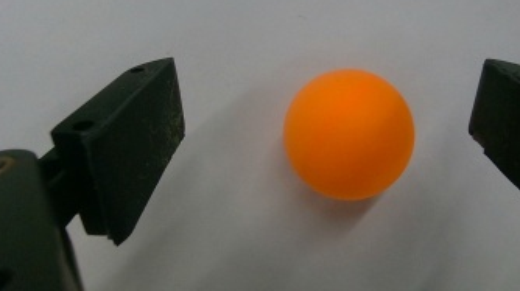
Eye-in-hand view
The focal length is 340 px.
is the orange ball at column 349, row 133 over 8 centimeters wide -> No.
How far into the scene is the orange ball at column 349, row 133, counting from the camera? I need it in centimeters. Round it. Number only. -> 9
